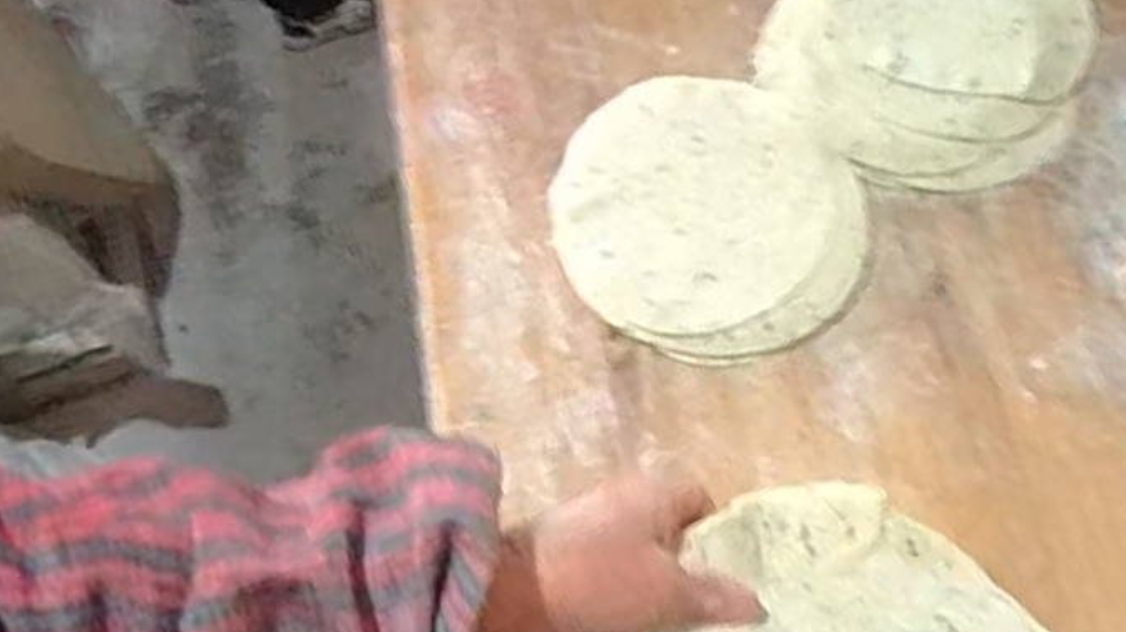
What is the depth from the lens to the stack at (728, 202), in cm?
57.2
